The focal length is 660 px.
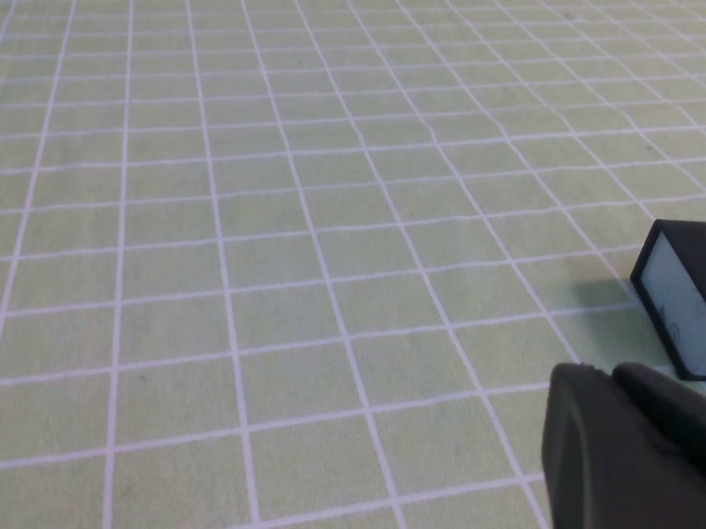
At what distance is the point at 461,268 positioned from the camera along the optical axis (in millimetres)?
324

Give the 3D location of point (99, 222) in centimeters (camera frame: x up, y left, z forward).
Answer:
(2.6, 12.6, 33.8)

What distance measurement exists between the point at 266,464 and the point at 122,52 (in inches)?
14.58

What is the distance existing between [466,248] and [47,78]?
311 millimetres

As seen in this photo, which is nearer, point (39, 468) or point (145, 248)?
point (39, 468)

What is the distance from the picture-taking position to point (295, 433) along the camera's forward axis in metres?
0.247

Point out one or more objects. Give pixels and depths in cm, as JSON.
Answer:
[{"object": "case", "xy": [675, 300], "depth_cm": 28.2}]

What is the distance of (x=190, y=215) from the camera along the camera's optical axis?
0.346m

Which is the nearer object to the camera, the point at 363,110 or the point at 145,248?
the point at 145,248

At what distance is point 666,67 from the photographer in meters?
0.517

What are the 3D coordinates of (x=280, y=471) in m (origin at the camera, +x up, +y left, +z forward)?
(-0.069, 0.024, 0.235)

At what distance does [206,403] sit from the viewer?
0.837 ft

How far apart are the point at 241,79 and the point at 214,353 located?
0.847ft

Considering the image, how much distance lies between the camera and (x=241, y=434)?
0.245m

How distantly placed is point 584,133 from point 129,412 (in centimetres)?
32.8

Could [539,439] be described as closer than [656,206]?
Yes

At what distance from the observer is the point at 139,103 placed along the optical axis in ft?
1.428

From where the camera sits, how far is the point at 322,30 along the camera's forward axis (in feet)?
1.784
